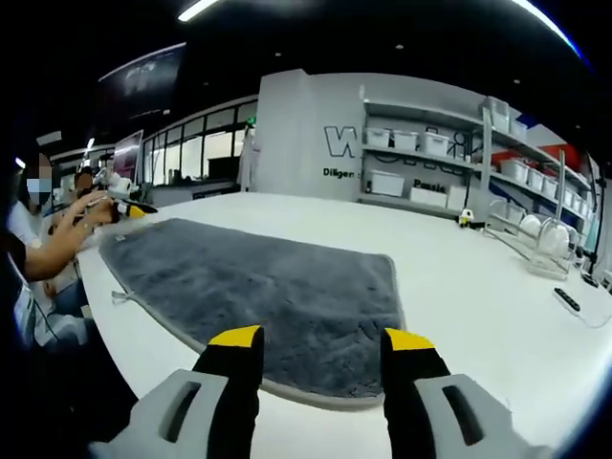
Query: Of the two, the table at pixel x=478, y=278 and the towel at pixel x=258, y=287, which is closest to the camera? Answer in a sentence.
Result: The closer one is the towel.
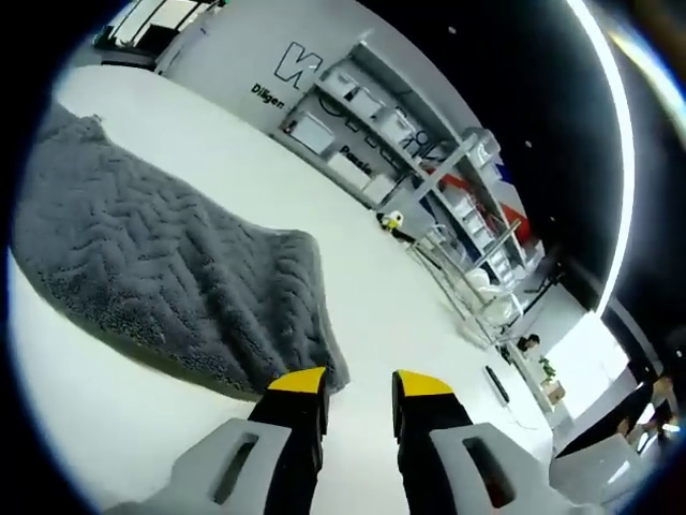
Query: Of the two, the spot at x=503, y=315 and the shelves at pixel x=429, y=161, which is closest to the camera? Answer in a sentence.
Result: The closer one is the spot at x=503, y=315.
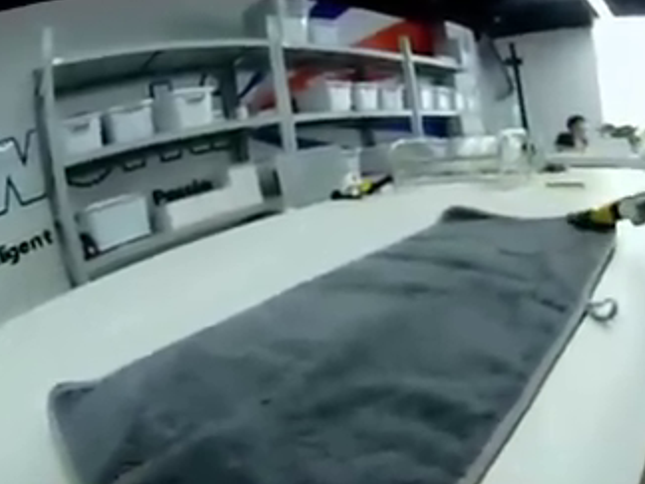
Query: Of the two, the spot at x=506, y=403 and the towel at pixel x=337, y=397, which is closest to the camera? Answer in a sentence.
Result: The closer one is the spot at x=506, y=403.
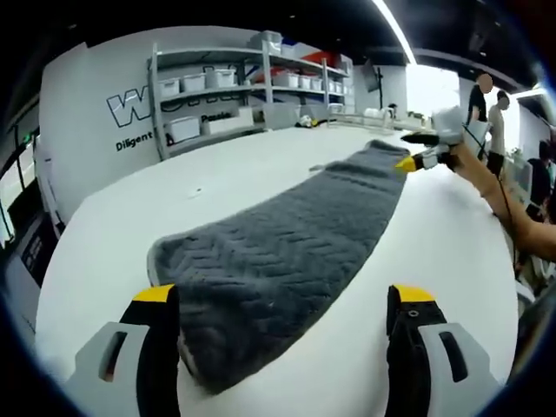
Query: Of the two, the spot at x=242, y=333 and the grey towel at pixel x=287, y=234, which is closest to the camera? Answer in a sentence.
Result: The closer one is the spot at x=242, y=333.
